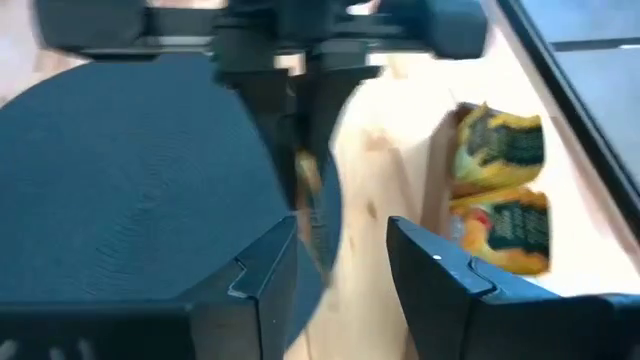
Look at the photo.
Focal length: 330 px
- What forward distance along the tool axis separates the fingertips from the yellow tea sachet near x=498, y=218? Roughly is fine. Tell me briefly.
- 149 mm in the pointing direction.
- distance left right from fingers to the yellow tea sachet near x=498, y=218? Roughly is fine. Tell me briefly.
- Looks like 142 mm to the right.
